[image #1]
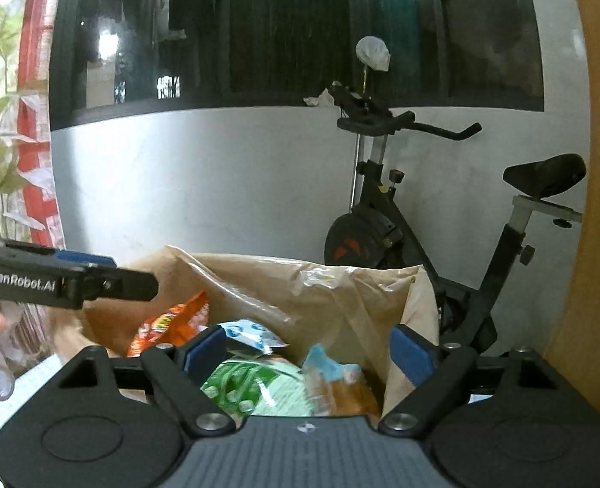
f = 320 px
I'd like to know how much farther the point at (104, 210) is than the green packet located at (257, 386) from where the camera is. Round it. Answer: 0.76 meters
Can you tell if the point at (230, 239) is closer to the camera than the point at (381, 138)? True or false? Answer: false
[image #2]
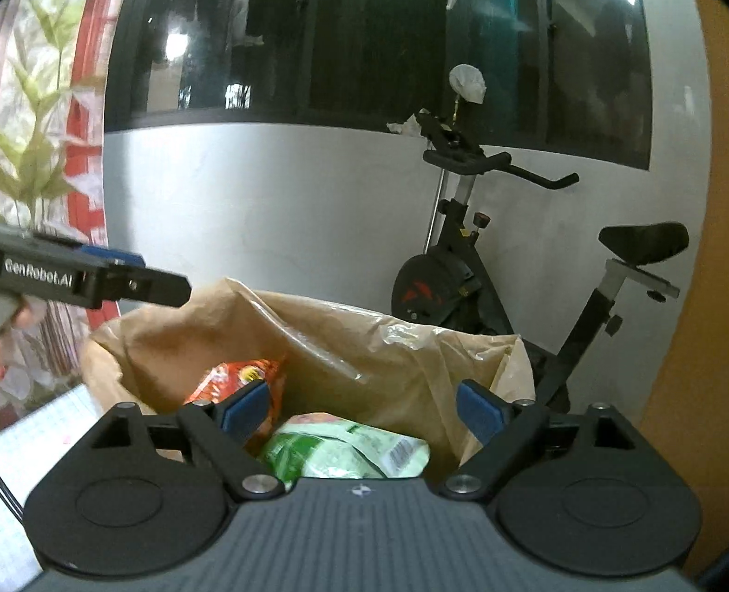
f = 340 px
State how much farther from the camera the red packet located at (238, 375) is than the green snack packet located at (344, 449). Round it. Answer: 0.04 meters
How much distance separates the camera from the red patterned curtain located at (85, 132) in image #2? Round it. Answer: 0.51 meters
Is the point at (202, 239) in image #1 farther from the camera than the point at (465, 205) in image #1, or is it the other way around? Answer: the point at (202, 239) in image #1
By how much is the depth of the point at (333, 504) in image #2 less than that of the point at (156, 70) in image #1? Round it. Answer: 1.05 meters
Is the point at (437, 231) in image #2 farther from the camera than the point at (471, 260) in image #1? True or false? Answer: true
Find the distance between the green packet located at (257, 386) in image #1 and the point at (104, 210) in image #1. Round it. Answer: 1.05 meters
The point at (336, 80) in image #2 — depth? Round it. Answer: 1.22 meters
